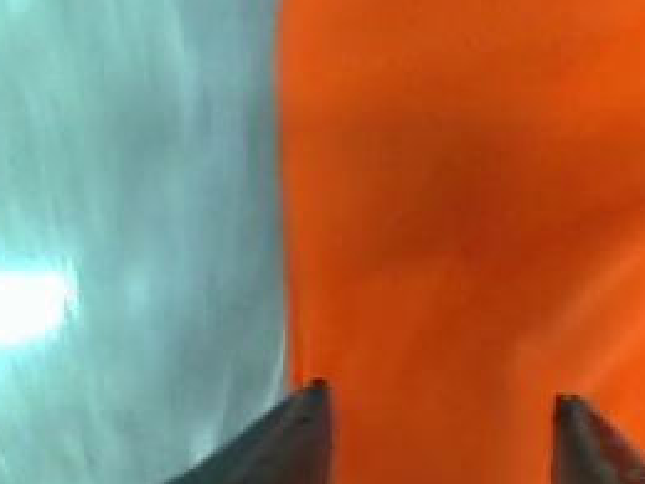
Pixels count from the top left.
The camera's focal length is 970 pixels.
> Judging from the image, how far is the spot at pixel (507, 174) from the spot at pixel (422, 415)? Give it in mm.
58 millimetres
> Let me know the depth of the spot at pixel (343, 376). Give it in mm.
218 millimetres
> Looking at this photo, what's the depth of the spot at pixel (418, 202)? Give it in mm.
210 millimetres
> Distance, the spot at pixel (254, 376) to the spot at pixel (418, 202)? Give it in mm.
52 millimetres
> 500 millimetres — is the spot at pixel (467, 450) closer than that to the camera? Reply YES or NO.
YES
> Between the spot at pixel (311, 309) and the spot at pixel (467, 450), how far is it? Give it in mm.
49 millimetres
> Tell me the distance from the camera to the spot at pixel (507, 174). Give it in mm.
210 millimetres
> How far off is the spot at pixel (254, 376) from whoever took this picture? Give it in mm.
217 millimetres
